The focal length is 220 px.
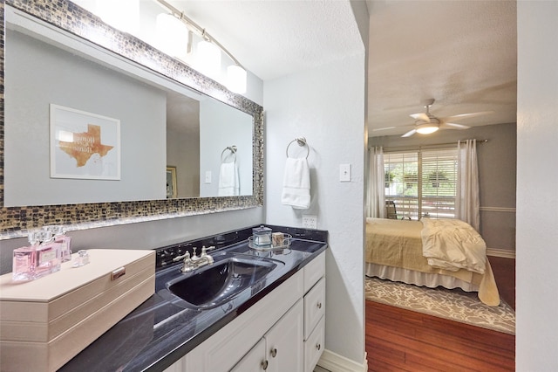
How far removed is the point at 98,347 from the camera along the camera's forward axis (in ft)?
1.77

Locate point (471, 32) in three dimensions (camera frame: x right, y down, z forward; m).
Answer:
(1.44, -1.15, 1.68)

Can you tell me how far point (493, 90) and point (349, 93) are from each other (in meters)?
2.51

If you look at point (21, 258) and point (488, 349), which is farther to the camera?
point (488, 349)

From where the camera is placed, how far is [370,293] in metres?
2.64

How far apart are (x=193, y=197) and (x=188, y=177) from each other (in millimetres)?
119

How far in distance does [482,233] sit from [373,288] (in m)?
3.17

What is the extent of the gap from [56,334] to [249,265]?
0.83 meters

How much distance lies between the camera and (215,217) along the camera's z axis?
144 cm

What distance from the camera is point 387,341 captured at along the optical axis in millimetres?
1859

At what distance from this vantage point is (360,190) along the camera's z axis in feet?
4.88

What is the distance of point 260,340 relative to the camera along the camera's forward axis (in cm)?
90

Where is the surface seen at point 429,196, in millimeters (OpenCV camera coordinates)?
(3179, 212, 4742)

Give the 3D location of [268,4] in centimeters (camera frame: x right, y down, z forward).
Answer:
(-5, -92, 114)

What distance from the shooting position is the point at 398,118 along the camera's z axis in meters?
3.90

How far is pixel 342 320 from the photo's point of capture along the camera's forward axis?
1548 mm

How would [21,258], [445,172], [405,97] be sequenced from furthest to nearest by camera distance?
[445,172]
[405,97]
[21,258]

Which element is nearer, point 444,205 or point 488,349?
point 488,349

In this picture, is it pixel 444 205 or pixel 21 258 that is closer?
pixel 21 258

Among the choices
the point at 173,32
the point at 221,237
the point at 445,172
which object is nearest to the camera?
the point at 173,32

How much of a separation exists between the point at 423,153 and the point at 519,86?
4314 millimetres

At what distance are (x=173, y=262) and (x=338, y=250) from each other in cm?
104

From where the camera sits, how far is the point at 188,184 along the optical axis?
4.22 feet
